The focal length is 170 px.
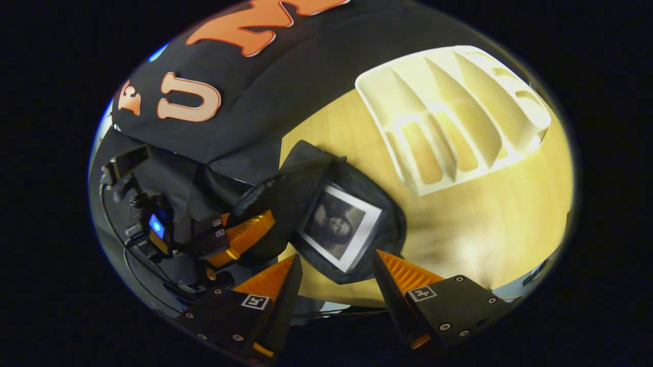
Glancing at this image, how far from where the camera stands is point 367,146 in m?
0.427

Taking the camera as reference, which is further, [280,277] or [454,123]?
[454,123]

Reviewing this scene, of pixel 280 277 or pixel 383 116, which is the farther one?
pixel 383 116

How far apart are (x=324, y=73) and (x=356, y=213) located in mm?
491

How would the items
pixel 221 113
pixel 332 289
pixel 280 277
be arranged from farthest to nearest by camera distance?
pixel 221 113
pixel 332 289
pixel 280 277

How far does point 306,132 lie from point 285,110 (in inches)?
5.34

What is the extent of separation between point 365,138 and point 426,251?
36.3 centimetres

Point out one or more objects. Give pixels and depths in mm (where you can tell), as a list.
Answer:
- open schoolbag [352,255]: 339 mm
- book [339,231]: 374 mm
- bookshelf [453,111]: 257 mm
- table [484,218]

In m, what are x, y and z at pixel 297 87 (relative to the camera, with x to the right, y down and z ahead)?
(-0.102, -0.387, 0.454)

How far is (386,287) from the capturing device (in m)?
0.088

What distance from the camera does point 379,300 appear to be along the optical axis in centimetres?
28.1

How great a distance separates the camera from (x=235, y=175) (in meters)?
0.922

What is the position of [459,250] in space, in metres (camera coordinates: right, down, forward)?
(0.253, 0.135, 0.215)

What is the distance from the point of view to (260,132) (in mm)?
661

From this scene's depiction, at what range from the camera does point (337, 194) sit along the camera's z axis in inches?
15.57

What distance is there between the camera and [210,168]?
0.788 m

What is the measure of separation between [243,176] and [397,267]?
41.09 inches

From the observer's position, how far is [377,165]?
0.390 meters
